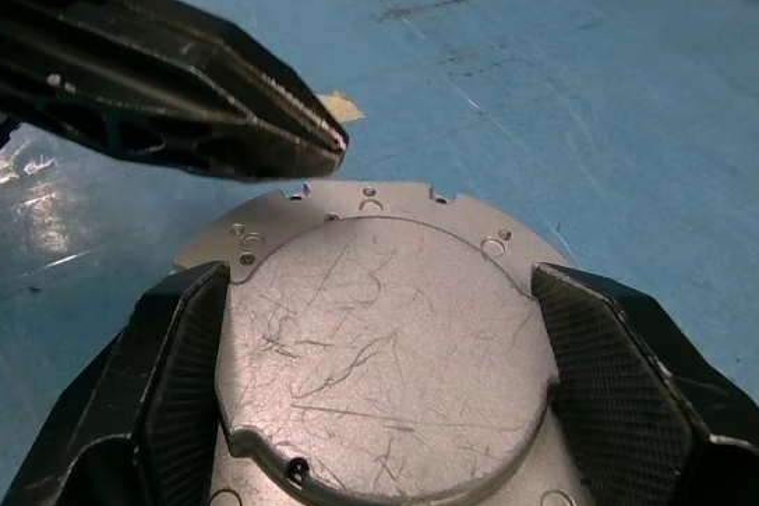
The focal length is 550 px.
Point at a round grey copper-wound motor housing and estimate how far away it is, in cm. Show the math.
Location: (387, 374)
Endpoints: (218, 389), (553, 360)
Size in the image = √((553 − 218)² + (389 − 360)²) = 336 px
Physical size ≈ 5.5 cm
Depth = focal length × physical size / size in the image = 550 × 5.5 / 336 = 9.0 cm
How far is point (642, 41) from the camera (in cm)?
25.9
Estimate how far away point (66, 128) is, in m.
0.102
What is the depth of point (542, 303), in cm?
9.8
